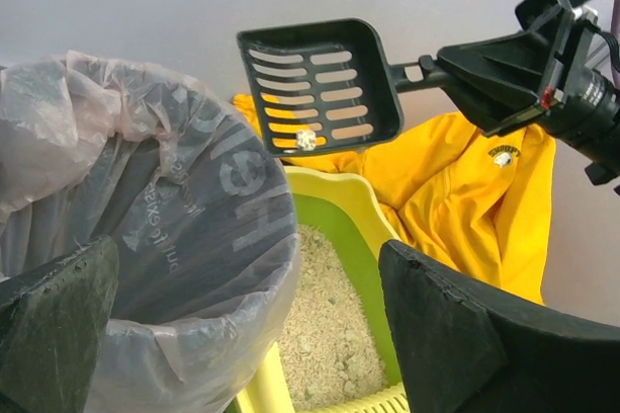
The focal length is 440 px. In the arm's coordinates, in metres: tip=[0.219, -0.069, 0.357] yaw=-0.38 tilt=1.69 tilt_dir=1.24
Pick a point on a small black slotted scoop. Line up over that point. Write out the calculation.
Small black slotted scoop: pixel (319, 72)
Going straight down, the gripper lands at: (152, 377)
Offset right in the picture ≈ 0.063 m
Offset up in the picture ≈ 0.203 m
Picture right, in the arm's axes = (cos(yaw), sin(yaw)) = (cos(-0.38), sin(-0.38)) = (0.929, -0.371)
Picture up, in the arm's axes = (-sin(yaw), cos(yaw)) = (0.371, 0.929)
Move = offset right × picture right + offset up × picture up = 0.063 × (0.929, -0.371) + 0.203 × (0.371, 0.929) = (0.134, 0.165) m
New position = tip + move = (0.219, -0.069) + (0.134, 0.165) = (0.353, 0.096) m
Distance to move = √(0.134² + 0.165²) = 0.213 m
Lined up already (within 0.02 m)? 0.213 ≥ 0.02, so no
